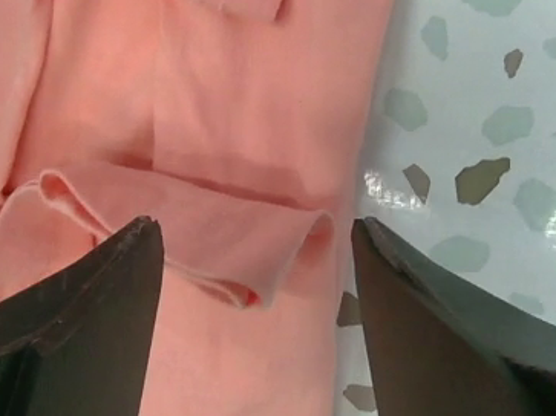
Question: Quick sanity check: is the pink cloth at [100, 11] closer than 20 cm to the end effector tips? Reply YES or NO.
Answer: YES

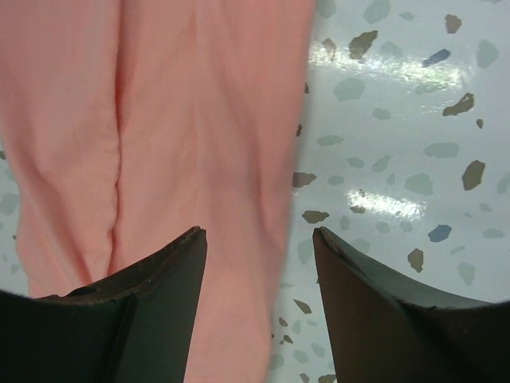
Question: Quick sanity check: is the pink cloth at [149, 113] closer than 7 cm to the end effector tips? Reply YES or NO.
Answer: NO

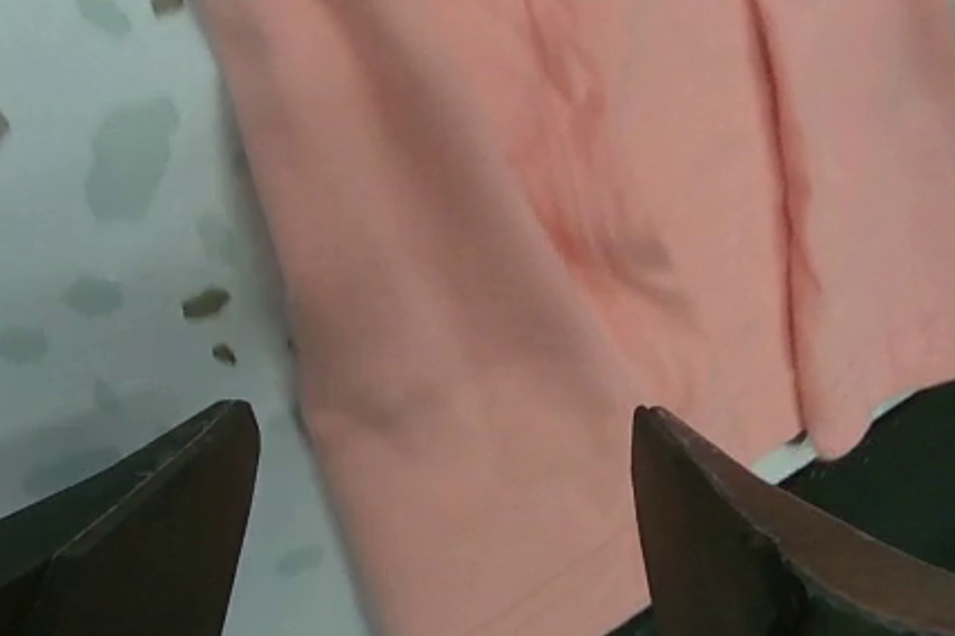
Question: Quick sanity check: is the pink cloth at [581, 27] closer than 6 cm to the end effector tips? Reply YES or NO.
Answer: NO

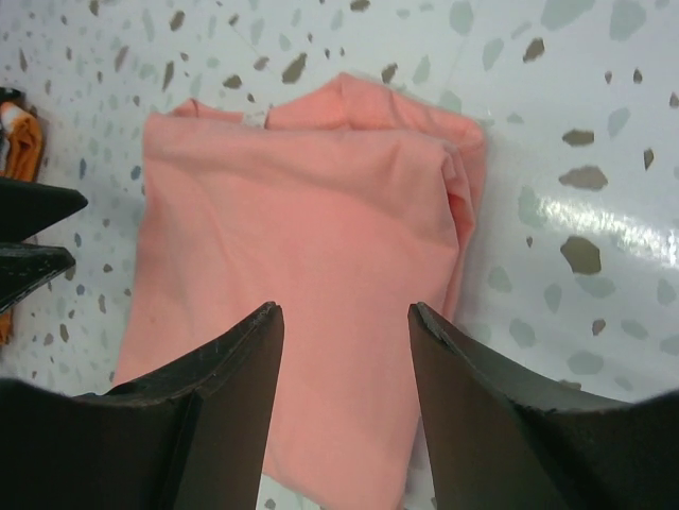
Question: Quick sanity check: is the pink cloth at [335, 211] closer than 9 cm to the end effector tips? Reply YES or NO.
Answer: NO

